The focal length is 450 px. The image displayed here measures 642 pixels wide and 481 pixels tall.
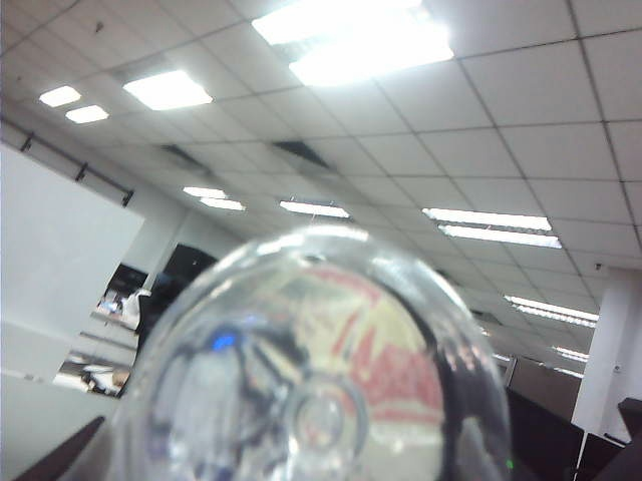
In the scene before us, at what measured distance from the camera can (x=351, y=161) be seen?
13.447ft

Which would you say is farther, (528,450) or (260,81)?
(260,81)

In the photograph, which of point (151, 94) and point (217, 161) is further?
point (217, 161)

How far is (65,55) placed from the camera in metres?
4.227

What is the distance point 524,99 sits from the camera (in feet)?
8.369

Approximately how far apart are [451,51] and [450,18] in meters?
0.216

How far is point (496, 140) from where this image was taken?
3.011 m

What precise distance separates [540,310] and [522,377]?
2.311 metres

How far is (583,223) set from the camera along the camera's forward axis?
3.580 meters

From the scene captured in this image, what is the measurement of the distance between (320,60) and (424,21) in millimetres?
808

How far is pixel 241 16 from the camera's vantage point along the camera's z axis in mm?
2808

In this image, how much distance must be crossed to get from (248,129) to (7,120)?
4264 millimetres

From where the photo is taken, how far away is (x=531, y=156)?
9.906 feet

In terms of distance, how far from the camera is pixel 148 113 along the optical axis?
15.856 feet

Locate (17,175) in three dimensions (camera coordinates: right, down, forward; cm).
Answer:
(-50.0, -10.6, 73.3)

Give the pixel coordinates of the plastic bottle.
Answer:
(321, 402)

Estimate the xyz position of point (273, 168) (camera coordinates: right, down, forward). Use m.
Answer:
(-0.615, -0.796, 4.967)
